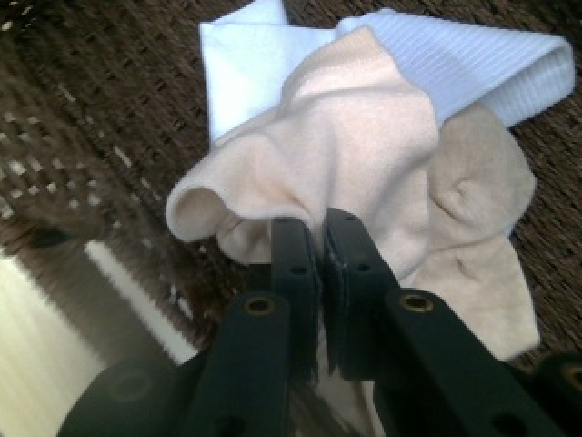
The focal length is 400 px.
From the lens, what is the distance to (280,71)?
0.701 ft

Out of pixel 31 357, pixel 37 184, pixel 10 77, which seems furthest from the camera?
pixel 31 357

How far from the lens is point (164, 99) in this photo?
22.9 cm

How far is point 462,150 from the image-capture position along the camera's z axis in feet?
0.626

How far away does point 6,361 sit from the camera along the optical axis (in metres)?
0.248

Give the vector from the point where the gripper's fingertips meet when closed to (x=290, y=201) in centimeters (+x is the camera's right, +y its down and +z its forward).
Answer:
(-0.5, -1.4, 0.7)

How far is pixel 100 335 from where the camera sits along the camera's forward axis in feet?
0.421

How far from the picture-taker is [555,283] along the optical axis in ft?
0.717

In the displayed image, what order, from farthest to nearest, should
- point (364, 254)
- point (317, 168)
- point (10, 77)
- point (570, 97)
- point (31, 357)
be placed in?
point (31, 357), point (570, 97), point (10, 77), point (317, 168), point (364, 254)

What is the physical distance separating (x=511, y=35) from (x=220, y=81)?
145 millimetres

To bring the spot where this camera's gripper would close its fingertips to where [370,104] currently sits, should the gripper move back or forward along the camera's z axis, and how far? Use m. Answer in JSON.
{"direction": "forward", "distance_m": 0.025}

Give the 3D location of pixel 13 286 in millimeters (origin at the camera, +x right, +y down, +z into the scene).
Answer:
(-178, 44, 245)

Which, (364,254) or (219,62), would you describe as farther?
(219,62)

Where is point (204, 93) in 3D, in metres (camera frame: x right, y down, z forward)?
(-0.050, -0.072, 0.227)

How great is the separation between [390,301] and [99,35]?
240 millimetres

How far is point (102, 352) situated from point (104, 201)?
76 mm

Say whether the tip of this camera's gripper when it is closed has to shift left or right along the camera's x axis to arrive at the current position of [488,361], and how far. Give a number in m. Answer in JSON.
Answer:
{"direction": "right", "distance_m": 0.024}

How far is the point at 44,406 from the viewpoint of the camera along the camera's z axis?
9.71 inches

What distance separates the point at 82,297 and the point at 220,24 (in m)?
0.161

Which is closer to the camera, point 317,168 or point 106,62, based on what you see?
point 317,168

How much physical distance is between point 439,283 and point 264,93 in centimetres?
13.5

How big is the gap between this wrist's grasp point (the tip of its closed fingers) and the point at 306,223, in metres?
0.007

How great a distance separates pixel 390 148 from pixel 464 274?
0.097 metres

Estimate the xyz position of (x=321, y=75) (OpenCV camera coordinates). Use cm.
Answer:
(1.1, -5.4, 15.0)

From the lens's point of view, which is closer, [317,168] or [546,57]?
[317,168]

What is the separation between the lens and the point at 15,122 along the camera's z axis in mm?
166

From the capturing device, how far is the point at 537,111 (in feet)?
0.684
